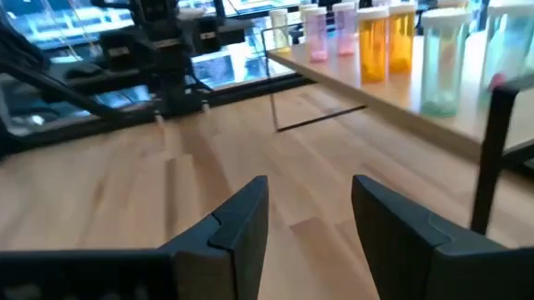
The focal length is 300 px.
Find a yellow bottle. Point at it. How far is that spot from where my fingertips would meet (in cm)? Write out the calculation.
Where the fingertips would meet: at (315, 186), depth ≈ 10.9 cm
Yellow bottle: at (374, 16), depth ≈ 23.9 cm
Ahead = object depth − fingertip depth = 23.9 − 10.9 = 13.0 cm
Right of the fingertips ≈ 6.0 cm
Down from the fingertips ≈ -11.5 cm
Straight-line distance = √(ahead² + right² + down²) = √(13.0² + 6.0² + (-11.5)²) = 18.4 cm
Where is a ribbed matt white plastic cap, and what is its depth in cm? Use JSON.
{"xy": [347, 5], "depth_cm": 35.0}
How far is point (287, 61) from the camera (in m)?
0.402
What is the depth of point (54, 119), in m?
0.682
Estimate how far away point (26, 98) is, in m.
0.630
